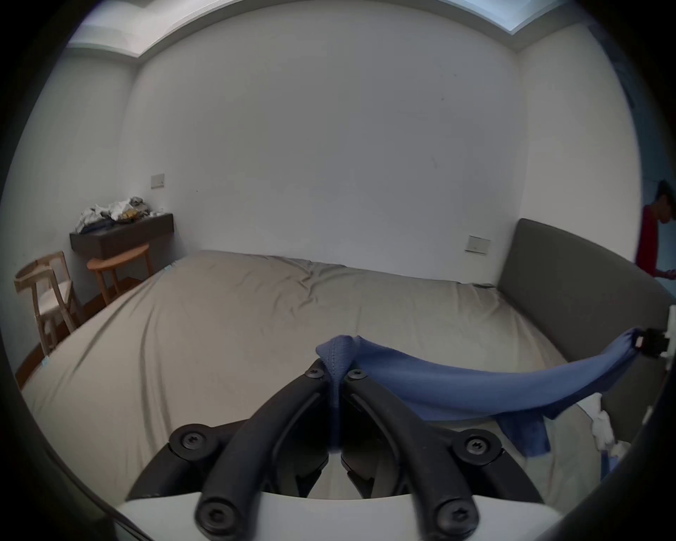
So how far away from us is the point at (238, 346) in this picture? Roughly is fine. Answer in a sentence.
The point at (238, 346) sits about 48 cm away.
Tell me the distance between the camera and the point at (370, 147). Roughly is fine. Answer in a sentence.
The camera is 88 cm from the point at (370, 147).
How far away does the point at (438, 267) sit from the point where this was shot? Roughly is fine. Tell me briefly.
Somewhere near 109 cm.
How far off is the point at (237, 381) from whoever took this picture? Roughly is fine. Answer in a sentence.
The point at (237, 381) sits about 38 cm away.
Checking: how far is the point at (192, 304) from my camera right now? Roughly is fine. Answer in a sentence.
The camera is 61 cm from the point at (192, 304).
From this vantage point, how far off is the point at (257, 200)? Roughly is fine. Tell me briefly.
Depth: 102 cm.
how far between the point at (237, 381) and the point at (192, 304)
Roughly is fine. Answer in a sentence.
That's roughly 41 cm.
